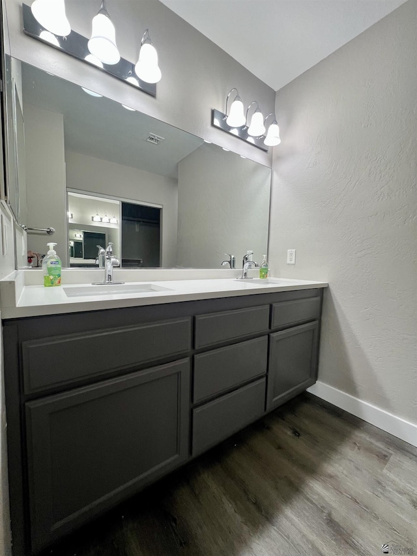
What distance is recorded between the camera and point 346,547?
80cm

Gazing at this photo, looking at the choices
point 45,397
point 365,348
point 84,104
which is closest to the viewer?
point 45,397

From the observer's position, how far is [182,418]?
95 cm

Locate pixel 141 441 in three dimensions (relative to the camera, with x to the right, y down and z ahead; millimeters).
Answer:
(-251, 608, 851)

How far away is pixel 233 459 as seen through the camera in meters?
1.14

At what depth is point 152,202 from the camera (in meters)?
1.43

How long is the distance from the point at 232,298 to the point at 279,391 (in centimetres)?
75

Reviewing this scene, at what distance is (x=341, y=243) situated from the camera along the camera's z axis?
157cm

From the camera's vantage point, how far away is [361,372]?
59.0 inches

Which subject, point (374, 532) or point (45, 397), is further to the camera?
point (374, 532)

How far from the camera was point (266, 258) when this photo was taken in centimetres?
206

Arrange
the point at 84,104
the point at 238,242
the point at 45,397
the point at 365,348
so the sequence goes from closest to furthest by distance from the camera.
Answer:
the point at 45,397
the point at 84,104
the point at 365,348
the point at 238,242

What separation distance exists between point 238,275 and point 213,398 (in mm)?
1052

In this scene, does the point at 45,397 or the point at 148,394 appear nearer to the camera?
the point at 45,397

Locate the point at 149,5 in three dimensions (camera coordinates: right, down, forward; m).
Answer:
(-0.33, -1.55, 1.30)

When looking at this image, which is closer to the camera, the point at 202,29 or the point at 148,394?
the point at 148,394

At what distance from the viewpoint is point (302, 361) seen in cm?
156

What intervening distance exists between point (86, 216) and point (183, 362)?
0.92 meters

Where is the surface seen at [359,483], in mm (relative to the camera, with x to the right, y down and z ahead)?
(689, 937, 1042)

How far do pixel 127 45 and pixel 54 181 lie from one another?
0.86 m

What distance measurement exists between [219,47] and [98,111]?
3.46ft

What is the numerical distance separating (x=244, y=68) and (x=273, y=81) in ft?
0.93

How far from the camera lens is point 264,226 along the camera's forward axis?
6.63 feet
